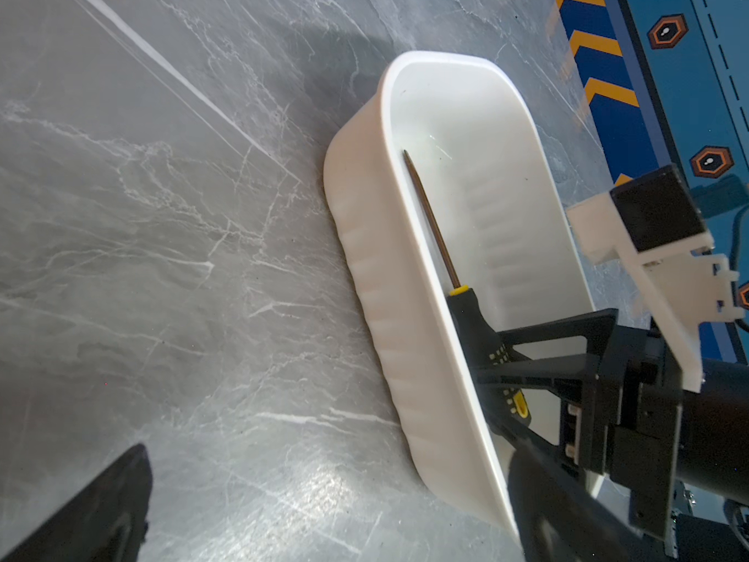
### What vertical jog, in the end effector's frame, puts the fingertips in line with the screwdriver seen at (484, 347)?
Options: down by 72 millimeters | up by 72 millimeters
down by 72 millimeters

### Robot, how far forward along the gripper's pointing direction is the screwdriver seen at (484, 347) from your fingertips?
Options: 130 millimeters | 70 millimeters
130 millimeters

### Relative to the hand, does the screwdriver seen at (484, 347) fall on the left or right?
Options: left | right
right

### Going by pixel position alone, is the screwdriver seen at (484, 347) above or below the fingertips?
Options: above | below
above

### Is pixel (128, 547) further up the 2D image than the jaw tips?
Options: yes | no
no

